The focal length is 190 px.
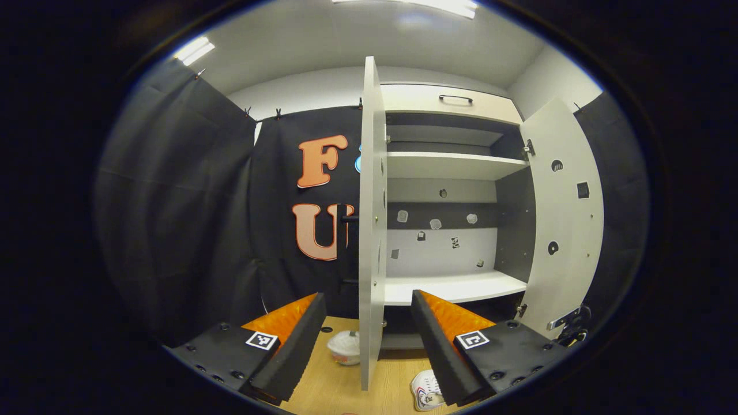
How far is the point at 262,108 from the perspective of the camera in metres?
1.033

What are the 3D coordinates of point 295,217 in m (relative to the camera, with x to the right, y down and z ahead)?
(-0.394, 0.047, 0.931)

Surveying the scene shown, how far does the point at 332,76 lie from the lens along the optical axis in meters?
1.003

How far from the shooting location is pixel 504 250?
23.29 inches

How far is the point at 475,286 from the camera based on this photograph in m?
0.484

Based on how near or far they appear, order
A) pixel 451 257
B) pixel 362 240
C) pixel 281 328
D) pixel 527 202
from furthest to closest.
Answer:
pixel 451 257 → pixel 527 202 → pixel 362 240 → pixel 281 328

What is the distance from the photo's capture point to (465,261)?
0.692 metres

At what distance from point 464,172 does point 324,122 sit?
81.8 centimetres

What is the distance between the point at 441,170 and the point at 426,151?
7.43 inches

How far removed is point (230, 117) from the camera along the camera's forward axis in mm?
766

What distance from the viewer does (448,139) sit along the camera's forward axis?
708 mm

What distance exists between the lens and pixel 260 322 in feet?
0.279

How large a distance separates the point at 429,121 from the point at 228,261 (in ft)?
3.890

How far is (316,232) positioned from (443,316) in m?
0.881

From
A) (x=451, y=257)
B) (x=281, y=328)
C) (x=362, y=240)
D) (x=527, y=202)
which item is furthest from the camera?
(x=451, y=257)

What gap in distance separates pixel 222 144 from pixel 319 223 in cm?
78.9

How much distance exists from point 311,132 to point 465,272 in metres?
1.135

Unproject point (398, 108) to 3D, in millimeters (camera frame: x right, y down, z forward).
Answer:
(96, -375, 518)

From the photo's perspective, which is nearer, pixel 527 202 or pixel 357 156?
pixel 527 202

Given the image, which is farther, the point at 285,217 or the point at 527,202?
the point at 285,217

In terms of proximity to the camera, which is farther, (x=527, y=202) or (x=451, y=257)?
(x=451, y=257)

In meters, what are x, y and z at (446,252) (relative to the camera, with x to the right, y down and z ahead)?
(0.325, 0.207, 0.705)

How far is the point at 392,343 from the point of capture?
433 mm
